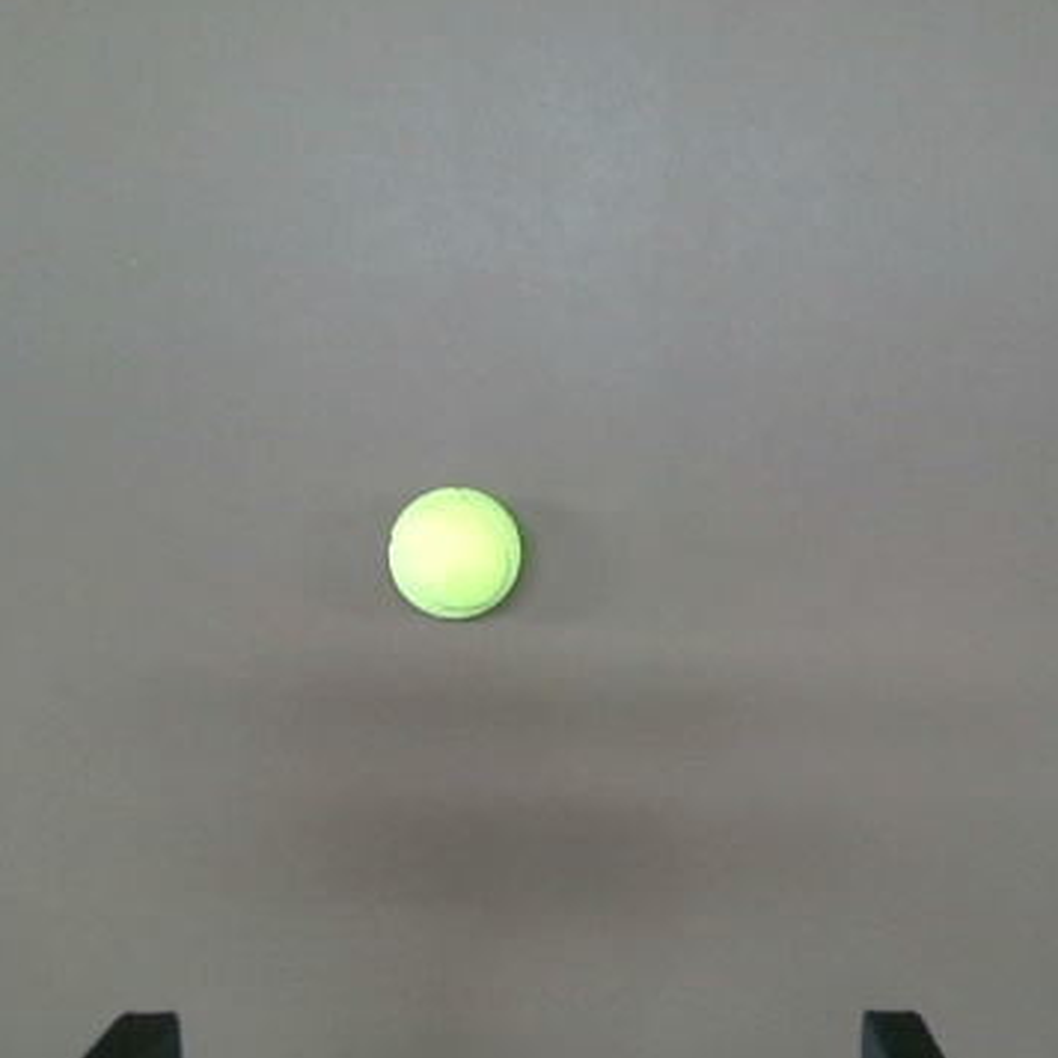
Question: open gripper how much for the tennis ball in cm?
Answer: About 6 cm

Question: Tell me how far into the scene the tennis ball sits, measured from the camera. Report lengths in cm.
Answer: About 56 cm

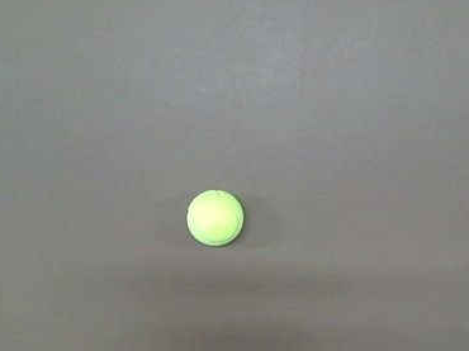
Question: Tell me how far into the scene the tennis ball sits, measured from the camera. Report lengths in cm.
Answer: About 56 cm

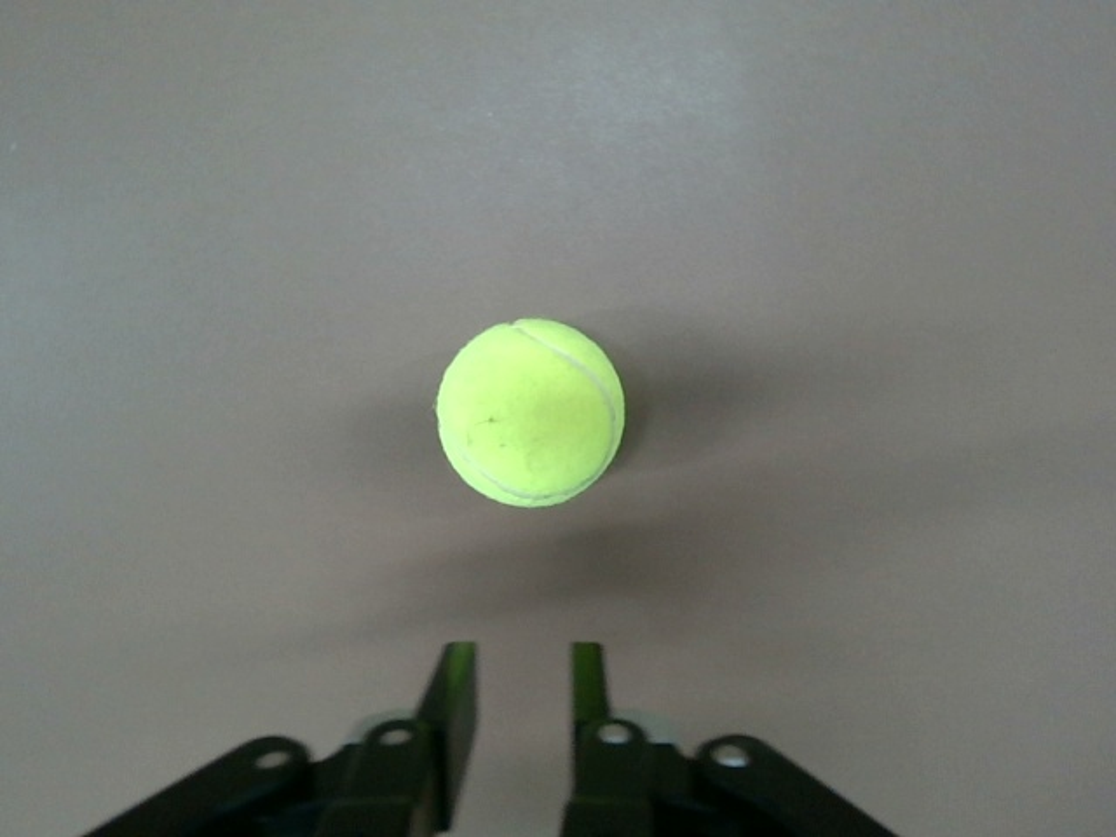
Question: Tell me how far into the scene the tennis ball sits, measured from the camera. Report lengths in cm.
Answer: About 21 cm

